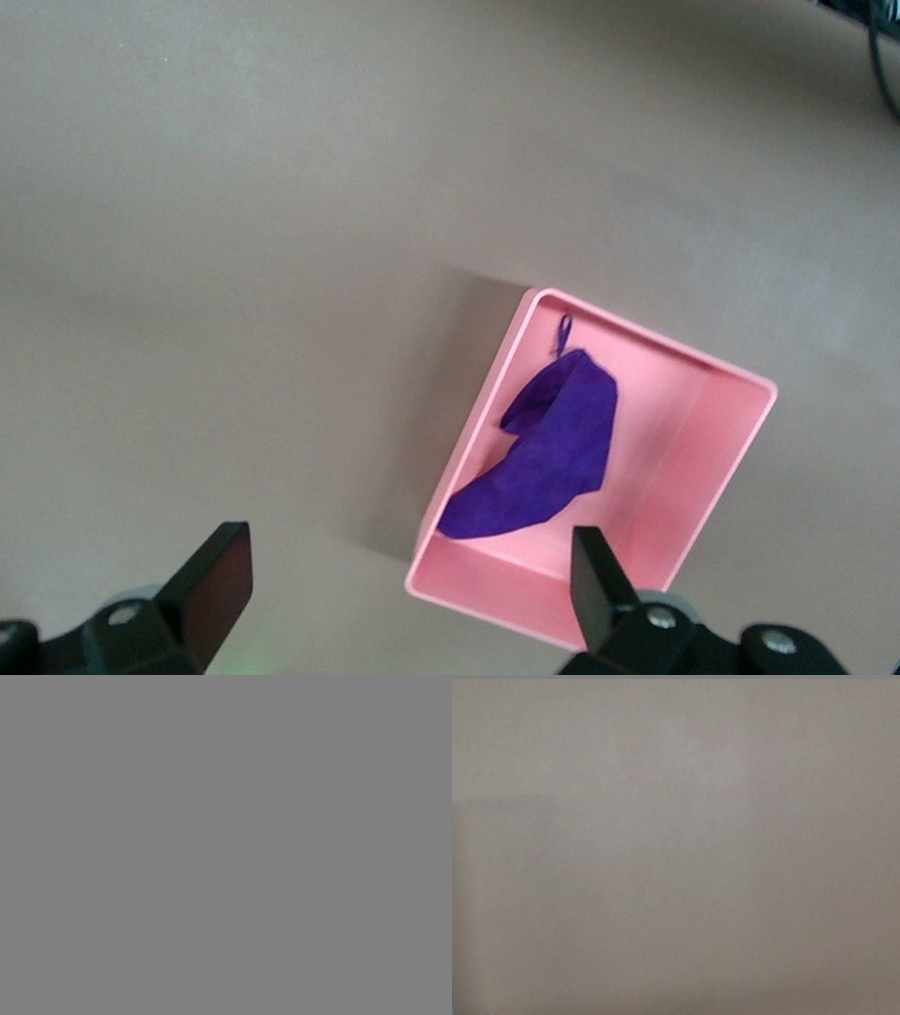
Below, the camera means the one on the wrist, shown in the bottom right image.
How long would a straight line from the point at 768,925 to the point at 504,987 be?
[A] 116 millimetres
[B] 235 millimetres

B

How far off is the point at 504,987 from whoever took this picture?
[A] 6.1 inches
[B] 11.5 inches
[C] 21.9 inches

C

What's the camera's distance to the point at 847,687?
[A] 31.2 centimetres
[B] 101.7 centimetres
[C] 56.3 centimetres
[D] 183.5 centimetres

C

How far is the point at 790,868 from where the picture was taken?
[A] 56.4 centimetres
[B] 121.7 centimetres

A

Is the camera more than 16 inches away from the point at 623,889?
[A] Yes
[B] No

A

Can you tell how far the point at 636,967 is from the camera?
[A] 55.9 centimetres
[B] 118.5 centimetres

A

